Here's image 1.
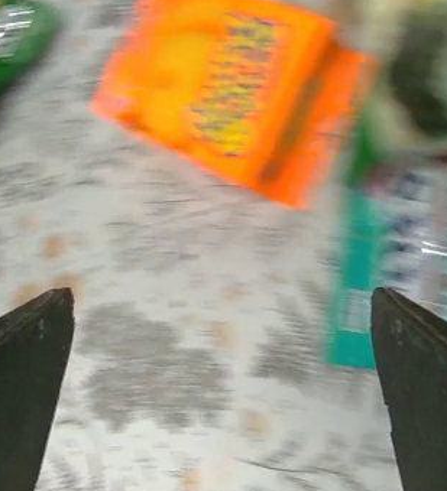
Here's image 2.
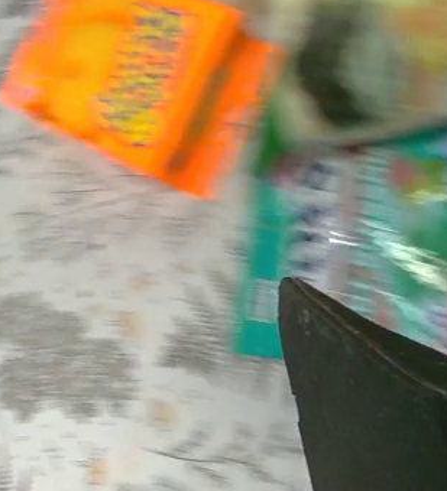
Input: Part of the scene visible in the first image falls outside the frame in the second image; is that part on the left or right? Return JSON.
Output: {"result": "left"}
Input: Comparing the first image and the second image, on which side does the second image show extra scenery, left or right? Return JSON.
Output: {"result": "right"}
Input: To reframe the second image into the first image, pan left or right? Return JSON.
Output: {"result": "left"}
